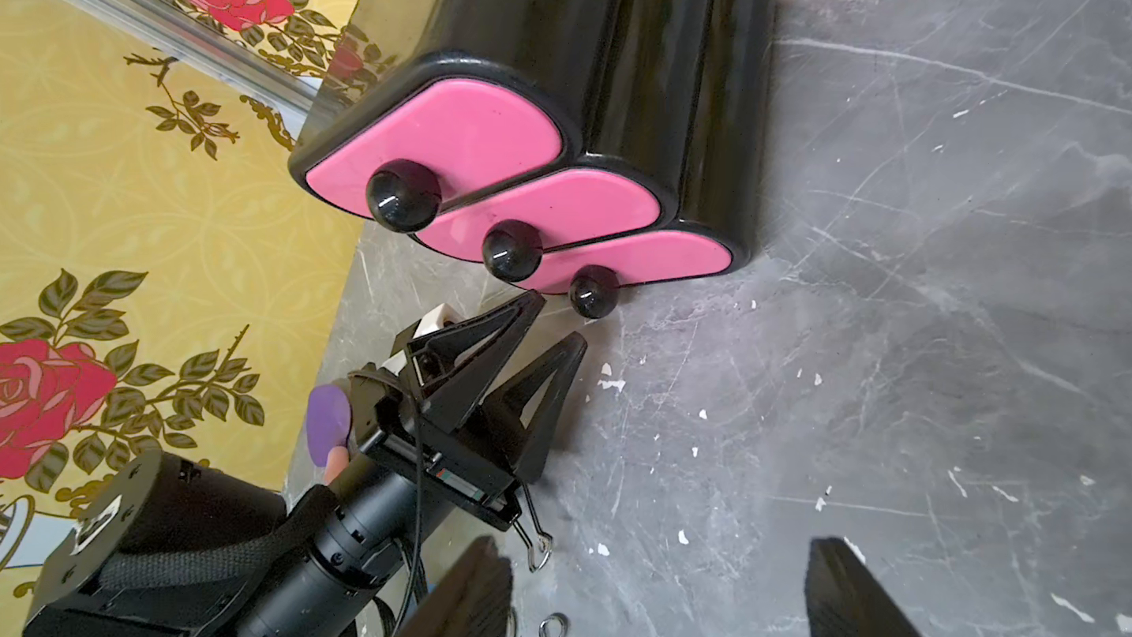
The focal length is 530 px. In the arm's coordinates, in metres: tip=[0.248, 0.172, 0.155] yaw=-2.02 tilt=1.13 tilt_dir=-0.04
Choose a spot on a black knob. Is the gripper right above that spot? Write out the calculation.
Black knob: at (402, 185)
Going straight down, the gripper lands at: (912, 580)
Gap right in the image ~ -0.132 m
Gap up in the image ~ 0.136 m
Image right, in the arm's axes = (cos(yaw), sin(yaw)) = (cos(-2.02), sin(-2.02)) = (-0.434, -0.901)
Image up, in the arm's axes = (-sin(yaw), cos(yaw)) = (0.901, -0.434)
Move = gap right * image right + gap up * image up = -0.132 * (-0.434, -0.901) + 0.136 * (0.901, -0.434) = (0.180, 0.060) m
Target = tip + move = (0.248, 0.172) + (0.180, 0.060) = (0.428, 0.232) m
Length of the move = sqrt(0.180**2 + 0.060**2) = 0.190 m
Lined up (within 0.02 m)? 0.190 >= 0.02, so no
